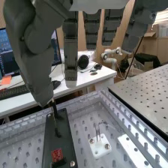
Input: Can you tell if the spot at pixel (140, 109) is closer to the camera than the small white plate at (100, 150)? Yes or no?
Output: No.
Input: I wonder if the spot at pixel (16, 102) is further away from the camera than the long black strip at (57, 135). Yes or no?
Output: Yes.
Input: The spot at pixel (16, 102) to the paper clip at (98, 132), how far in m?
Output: Straight-line distance, the spot at pixel (16, 102) to the paper clip at (98, 132): 0.648 m.
